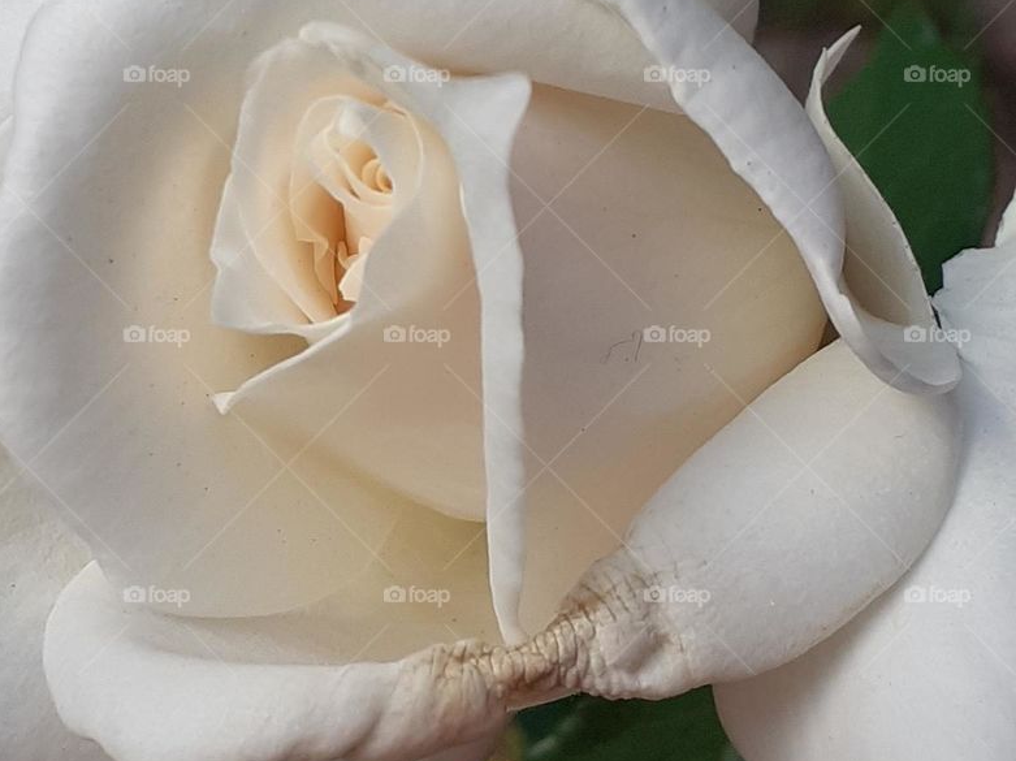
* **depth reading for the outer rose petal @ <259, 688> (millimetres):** 180
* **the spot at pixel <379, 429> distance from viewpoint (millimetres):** 188
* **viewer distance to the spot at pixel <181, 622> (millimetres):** 199
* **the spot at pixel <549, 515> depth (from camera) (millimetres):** 190
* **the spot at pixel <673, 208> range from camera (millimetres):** 191
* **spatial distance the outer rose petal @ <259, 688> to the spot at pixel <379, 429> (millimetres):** 22
